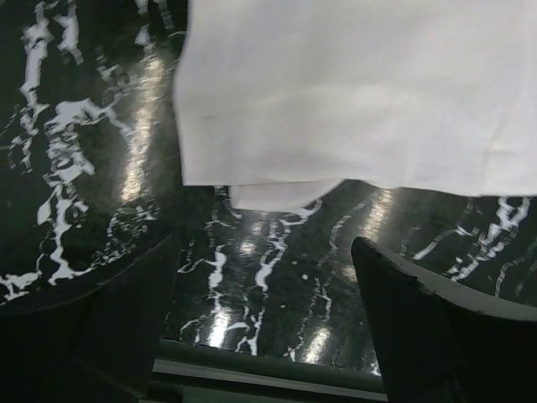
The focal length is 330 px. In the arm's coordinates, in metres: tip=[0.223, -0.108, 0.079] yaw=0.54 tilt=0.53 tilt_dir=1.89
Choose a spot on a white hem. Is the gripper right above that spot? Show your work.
White hem: at (336, 174)
Spot straight below the gripper: (253, 198)
Error right in the picture: about 0.054 m
Error up in the picture: about 0.016 m
Picture right, in the arm's axes = (cos(yaw), sin(yaw)) = (cos(0.54), sin(0.54)) = (0.858, 0.514)
Picture up, in the arm's axes = (-sin(yaw), cos(yaw)) = (-0.514, 0.858)
Move = error right * picture right + error up * picture up = 0.054 * (0.858, 0.514) + 0.016 * (-0.514, 0.858) = (0.038, 0.041) m
New position = tip + move = (0.223, -0.108) + (0.038, 0.041) = (0.261, -0.067) m
Distance to move = sqrt(0.038^2 + 0.041^2) = 0.056 m
Lined up (within 0.02 m)? 0.056 >= 0.02, so no
